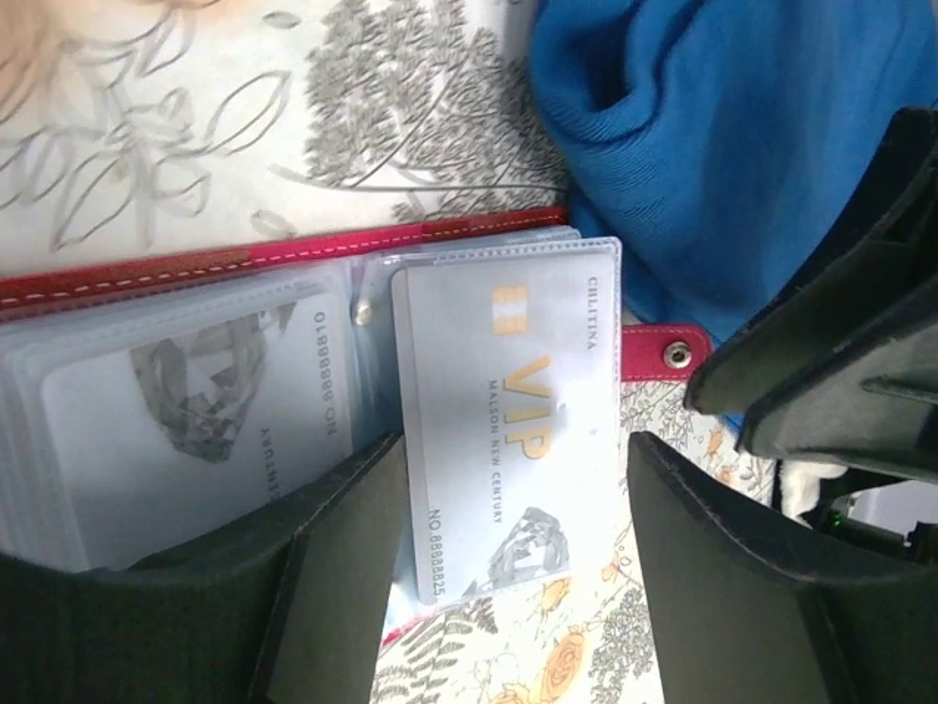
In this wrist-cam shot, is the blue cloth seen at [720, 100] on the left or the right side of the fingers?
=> Right, no doubt.
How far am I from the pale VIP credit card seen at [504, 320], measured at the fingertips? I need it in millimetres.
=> It measures 28 mm.
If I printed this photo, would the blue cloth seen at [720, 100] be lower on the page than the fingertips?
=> No.
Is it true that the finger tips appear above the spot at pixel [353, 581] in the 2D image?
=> Yes.
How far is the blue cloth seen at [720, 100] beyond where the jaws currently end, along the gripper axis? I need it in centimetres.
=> 10.0 cm in the pointing direction.
